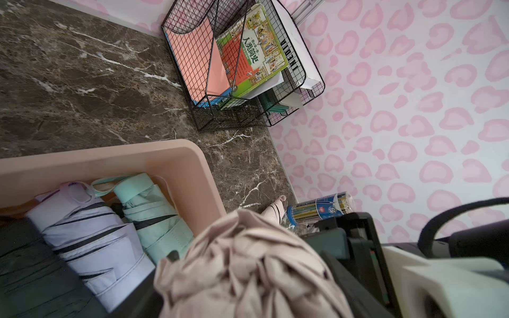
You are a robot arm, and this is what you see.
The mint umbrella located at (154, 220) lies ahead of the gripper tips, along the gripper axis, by 11.3 cm.
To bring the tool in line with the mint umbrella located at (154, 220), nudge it left.
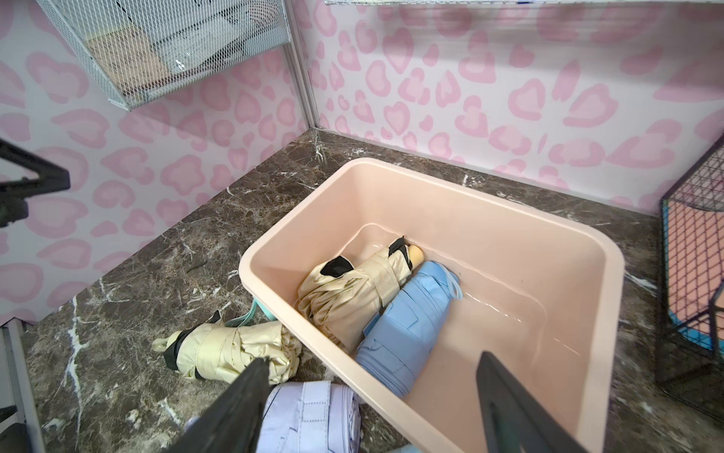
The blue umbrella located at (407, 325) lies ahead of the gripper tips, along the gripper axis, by 15.0 cm.
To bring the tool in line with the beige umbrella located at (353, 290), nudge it left.
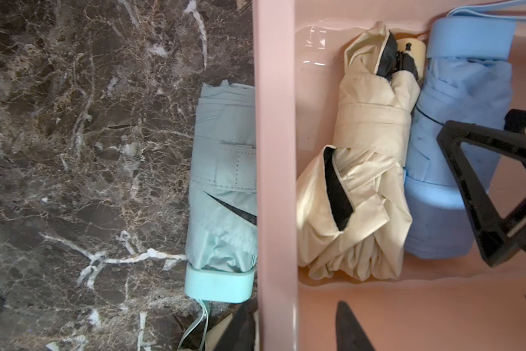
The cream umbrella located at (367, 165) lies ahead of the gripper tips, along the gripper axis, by 8.8 cm.
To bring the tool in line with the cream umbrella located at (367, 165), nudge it right.
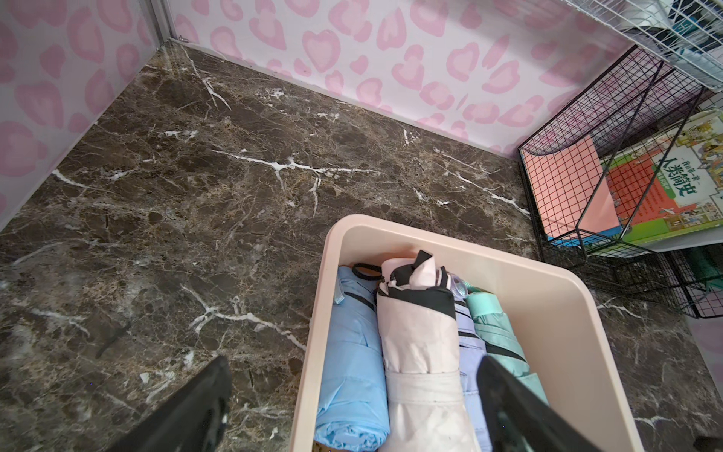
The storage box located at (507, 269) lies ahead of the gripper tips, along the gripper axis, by 16.6 cm.
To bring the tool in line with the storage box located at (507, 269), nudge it right.
